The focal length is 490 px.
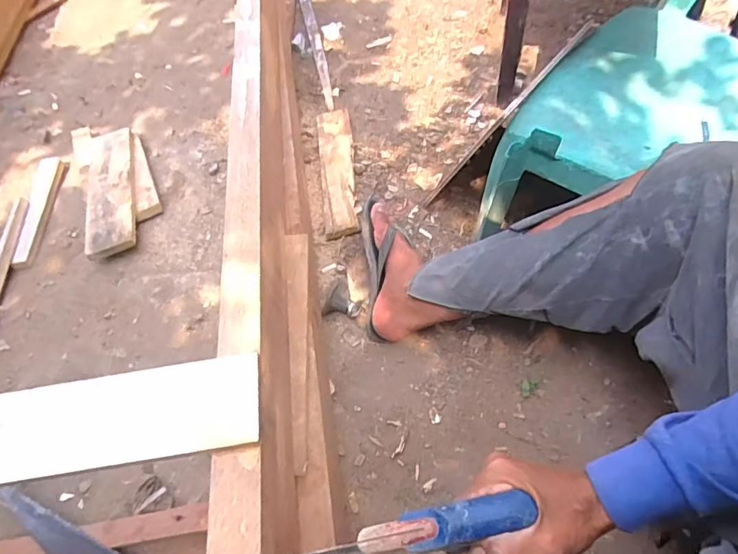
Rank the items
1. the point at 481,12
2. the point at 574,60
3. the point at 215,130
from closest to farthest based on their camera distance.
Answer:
the point at 574,60 < the point at 215,130 < the point at 481,12

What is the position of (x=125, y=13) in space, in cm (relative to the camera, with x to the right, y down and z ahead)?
(-70.7, -76.6, 142.2)

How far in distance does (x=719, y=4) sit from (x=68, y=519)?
1692 mm

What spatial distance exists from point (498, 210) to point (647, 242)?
25.6 cm

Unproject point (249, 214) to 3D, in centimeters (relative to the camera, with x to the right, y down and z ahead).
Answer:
(-14.8, -7.8, 60.7)

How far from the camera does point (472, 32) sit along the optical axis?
122.1 cm

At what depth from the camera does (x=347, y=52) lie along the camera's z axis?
124.2cm

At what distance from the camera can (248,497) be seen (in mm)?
422

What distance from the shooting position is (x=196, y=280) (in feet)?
2.991

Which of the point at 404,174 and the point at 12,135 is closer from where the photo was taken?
the point at 404,174

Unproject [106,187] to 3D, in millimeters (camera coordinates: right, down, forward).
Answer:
(-537, -183, 1001)

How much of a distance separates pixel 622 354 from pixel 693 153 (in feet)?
1.091

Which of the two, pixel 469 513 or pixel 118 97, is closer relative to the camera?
pixel 469 513

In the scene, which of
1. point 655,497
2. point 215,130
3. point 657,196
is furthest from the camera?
point 215,130

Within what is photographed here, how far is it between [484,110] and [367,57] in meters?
0.347

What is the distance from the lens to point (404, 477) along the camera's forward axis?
2.284 feet

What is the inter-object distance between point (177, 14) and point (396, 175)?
91.4 centimetres

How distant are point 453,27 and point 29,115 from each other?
1054 millimetres

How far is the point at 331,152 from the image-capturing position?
3.341 feet

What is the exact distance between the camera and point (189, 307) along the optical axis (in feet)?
2.881

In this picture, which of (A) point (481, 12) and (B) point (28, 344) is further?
(A) point (481, 12)

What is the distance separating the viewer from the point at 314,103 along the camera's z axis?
1.147 meters

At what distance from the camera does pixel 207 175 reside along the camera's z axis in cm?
105.4
